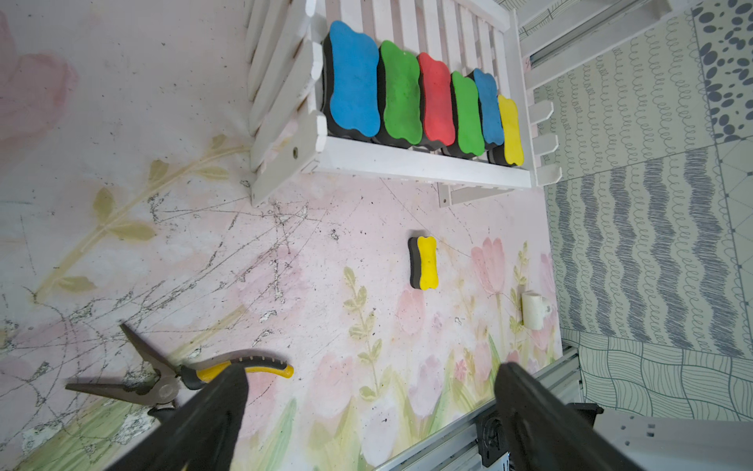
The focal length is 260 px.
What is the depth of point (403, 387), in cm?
35.6
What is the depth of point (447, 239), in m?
0.435
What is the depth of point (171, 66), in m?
0.247
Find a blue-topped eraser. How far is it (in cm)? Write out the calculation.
Location: (484, 81)
Edge pixels: (481, 71), (497, 145)
Apparent size = √((497 − 481)² + (145 − 71)²) = 76 px
Real size ≈ 7.1 cm
Depth = focal length × real size ÷ apparent size = 260 × 7.1 ÷ 76 = 24.3 cm
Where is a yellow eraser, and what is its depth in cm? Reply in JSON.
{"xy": [422, 246], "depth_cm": 37.5}
